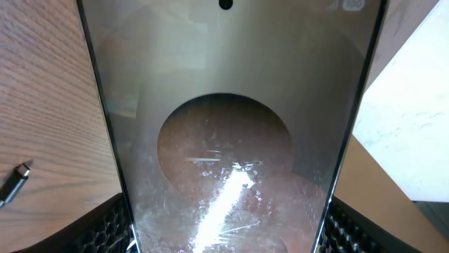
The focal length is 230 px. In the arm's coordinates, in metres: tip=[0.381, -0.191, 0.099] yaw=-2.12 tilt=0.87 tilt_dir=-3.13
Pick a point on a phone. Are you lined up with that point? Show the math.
Phone: at (231, 76)
Where the gripper would land, going straight down: (223, 207)
Offset right in the image: about 0.020 m
Offset up in the image: about 0.044 m
Image right, in the arm's axes = (cos(yaw), sin(yaw)) = (cos(-2.12), sin(-2.12)) = (-0.522, -0.853)
Image up, in the arm's axes = (-sin(yaw), cos(yaw)) = (0.853, -0.522)
Move = offset right * image right + offset up * image up = 0.020 * (-0.522, -0.853) + 0.044 * (0.853, -0.522) = (0.027, -0.040) m
New position = tip + move = (0.381, -0.191) + (0.027, -0.040) = (0.408, -0.231) m
Length of the move = sqrt(0.027^2 + (-0.040)^2) = 0.048 m
Lined up (within 0.02 m)? 0.048 >= 0.02, so no
